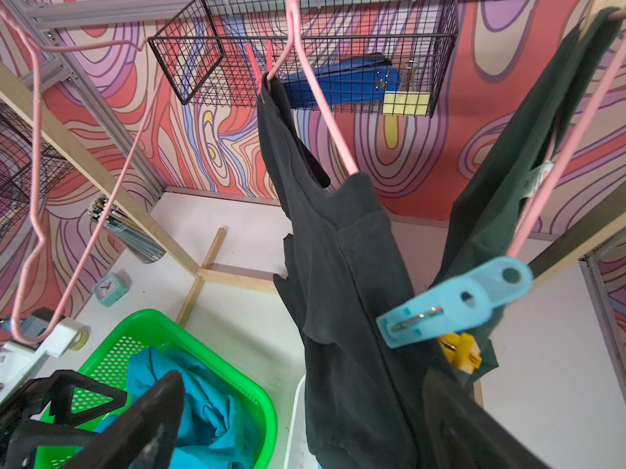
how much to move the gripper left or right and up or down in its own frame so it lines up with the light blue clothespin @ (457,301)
4.4 centimetres to the right / 3.2 centimetres up

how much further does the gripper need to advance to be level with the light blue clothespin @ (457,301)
0.5 centimetres

